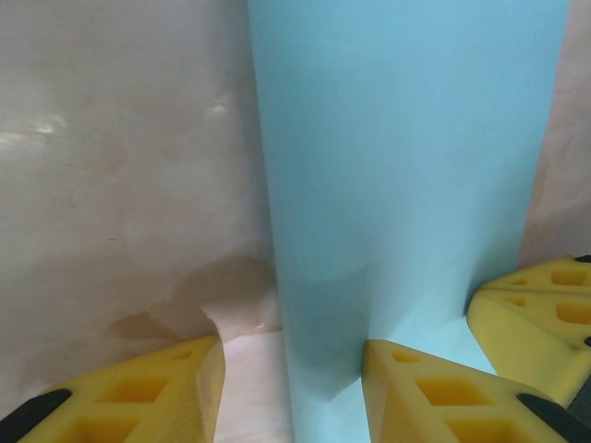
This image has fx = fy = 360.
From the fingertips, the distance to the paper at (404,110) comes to 68 millimeters.
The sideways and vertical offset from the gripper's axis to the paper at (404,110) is 27 millimeters to the right and 58 millimeters up.
